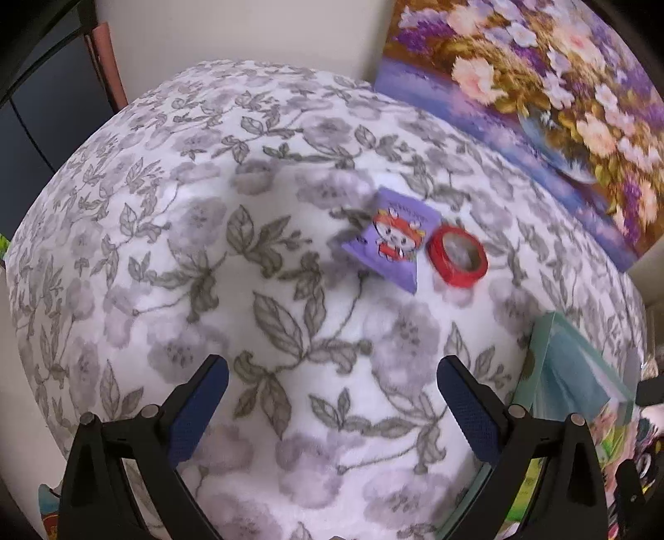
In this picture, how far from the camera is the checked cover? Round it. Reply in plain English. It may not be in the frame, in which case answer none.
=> none
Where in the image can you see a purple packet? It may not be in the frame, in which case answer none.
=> (390,241)
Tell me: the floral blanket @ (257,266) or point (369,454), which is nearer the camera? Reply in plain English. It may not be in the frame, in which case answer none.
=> Point (369,454) is closer.
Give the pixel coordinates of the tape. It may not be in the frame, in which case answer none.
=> (457,256)
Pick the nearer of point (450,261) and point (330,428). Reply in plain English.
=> Point (330,428) is nearer.
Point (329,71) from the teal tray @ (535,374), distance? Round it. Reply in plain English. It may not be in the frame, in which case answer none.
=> 55 cm or so.
